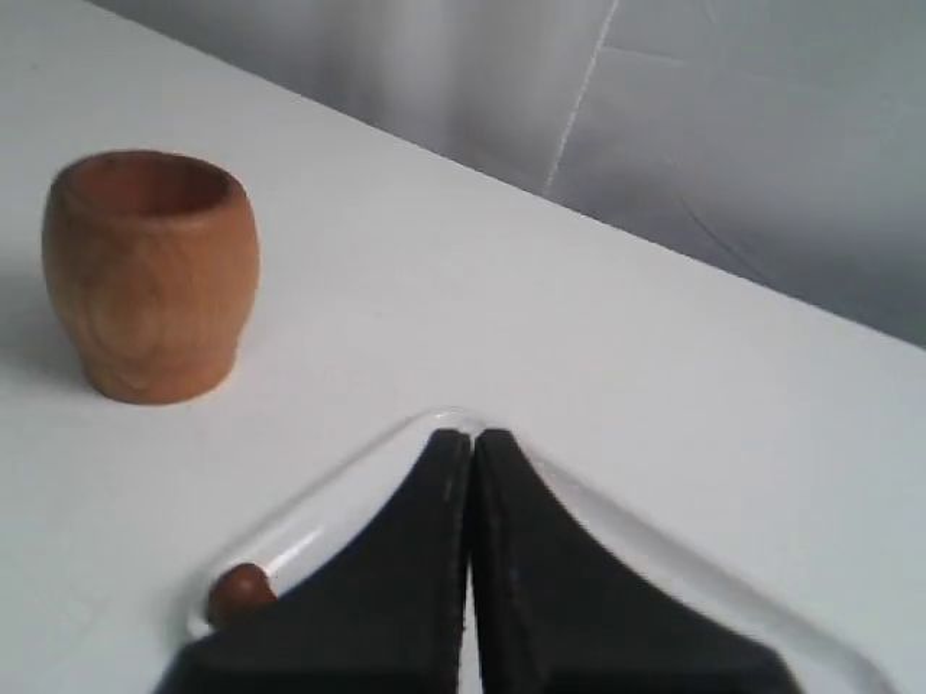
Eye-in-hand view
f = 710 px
[request] I'd like the real length of the mortar, please.
[reply] About 13.8 cm.
[request] Estimate depth: the mortar.
[reply] About 33.5 cm.
